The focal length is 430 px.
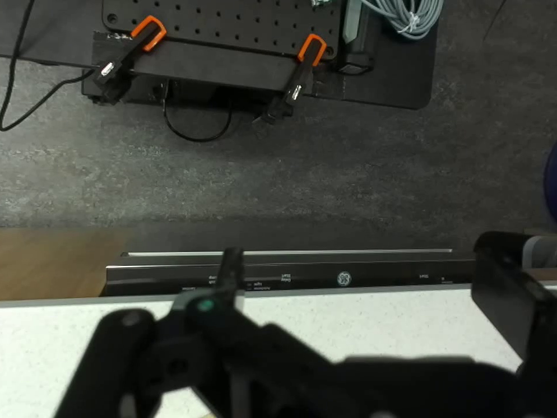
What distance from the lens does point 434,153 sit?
159.3 centimetres

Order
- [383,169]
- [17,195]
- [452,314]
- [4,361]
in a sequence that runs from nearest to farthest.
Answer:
[4,361], [452,314], [17,195], [383,169]

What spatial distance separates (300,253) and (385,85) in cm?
32.9

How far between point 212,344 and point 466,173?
1.703m

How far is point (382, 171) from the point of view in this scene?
60.97 inches

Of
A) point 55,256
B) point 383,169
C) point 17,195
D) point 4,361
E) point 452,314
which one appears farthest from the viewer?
point 383,169

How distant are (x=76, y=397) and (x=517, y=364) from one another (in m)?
0.675

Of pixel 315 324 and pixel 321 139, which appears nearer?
pixel 315 324

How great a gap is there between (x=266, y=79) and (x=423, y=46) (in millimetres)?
293

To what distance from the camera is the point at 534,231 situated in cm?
173.7

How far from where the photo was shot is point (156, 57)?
626 mm

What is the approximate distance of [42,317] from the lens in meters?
0.461

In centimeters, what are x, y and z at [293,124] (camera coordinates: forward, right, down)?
(147.0, 5.1, -29.2)

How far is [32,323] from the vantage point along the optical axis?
45.8 centimetres

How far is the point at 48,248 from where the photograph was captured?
34.19 inches

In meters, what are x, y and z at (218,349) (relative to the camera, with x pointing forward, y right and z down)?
(0.100, -0.014, 0.033)

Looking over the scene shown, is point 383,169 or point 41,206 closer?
point 41,206

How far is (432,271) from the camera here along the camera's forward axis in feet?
2.085

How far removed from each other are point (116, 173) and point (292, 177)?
58.4cm

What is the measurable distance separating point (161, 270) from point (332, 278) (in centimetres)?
23.4

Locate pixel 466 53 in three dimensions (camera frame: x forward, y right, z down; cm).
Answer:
(159.1, 69.8, -57.8)

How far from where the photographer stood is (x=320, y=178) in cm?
150.1

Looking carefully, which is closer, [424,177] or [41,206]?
[41,206]
